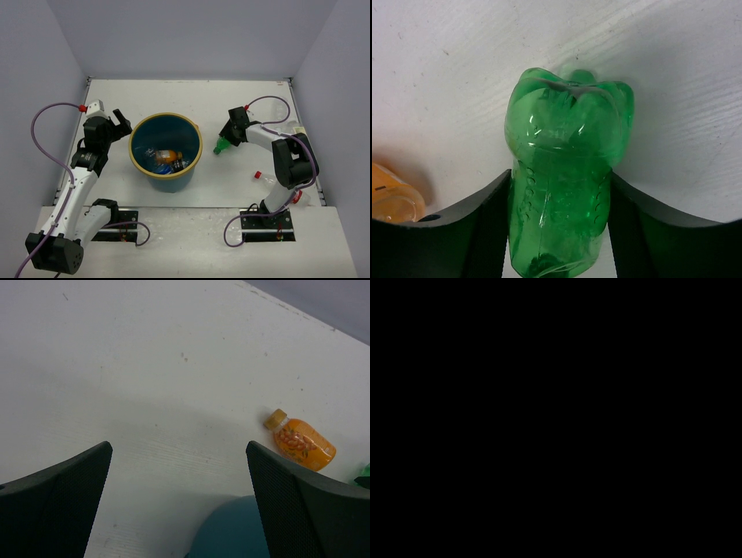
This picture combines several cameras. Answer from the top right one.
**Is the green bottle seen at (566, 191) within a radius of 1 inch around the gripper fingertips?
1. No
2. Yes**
1.

